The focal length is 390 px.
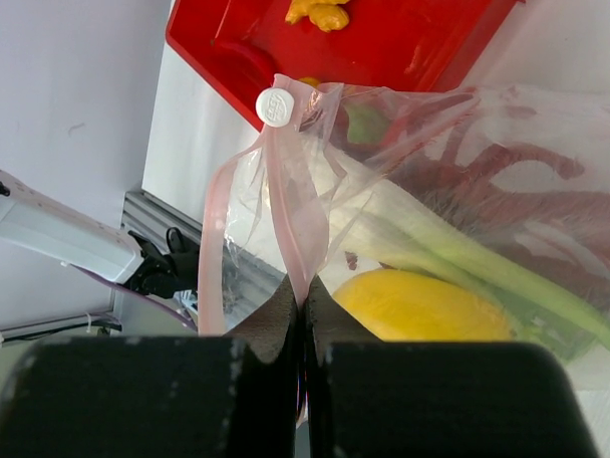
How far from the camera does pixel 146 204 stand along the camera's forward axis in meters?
0.791

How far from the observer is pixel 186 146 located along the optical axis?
0.700 metres

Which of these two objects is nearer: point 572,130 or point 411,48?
point 572,130

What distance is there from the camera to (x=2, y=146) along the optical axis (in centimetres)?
66.7

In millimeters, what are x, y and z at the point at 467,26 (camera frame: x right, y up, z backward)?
(129, 162, -315)

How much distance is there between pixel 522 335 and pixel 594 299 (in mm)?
65

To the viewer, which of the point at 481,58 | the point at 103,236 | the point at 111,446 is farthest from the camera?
the point at 103,236

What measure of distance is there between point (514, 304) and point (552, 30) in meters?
0.239

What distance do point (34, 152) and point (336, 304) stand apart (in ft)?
2.599

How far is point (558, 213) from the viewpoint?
337 mm

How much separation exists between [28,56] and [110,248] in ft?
1.344

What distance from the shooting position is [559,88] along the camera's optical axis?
0.343m

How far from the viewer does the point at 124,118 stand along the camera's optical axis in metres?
0.801

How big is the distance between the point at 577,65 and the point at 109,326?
0.887 meters

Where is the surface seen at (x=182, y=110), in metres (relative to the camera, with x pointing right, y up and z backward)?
(-0.221, 0.214, -0.703)

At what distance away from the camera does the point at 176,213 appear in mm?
743

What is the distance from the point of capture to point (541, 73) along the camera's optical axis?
1.152ft

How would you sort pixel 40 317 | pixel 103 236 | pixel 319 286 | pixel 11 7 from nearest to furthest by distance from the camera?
pixel 319 286
pixel 103 236
pixel 11 7
pixel 40 317

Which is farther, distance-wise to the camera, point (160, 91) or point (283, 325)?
point (160, 91)

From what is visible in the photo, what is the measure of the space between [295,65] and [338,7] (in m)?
0.092

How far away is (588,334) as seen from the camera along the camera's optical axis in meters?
0.301

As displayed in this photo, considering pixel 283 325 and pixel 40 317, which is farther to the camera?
pixel 40 317

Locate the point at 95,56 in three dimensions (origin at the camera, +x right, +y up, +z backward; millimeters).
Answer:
(-388, 319, -723)
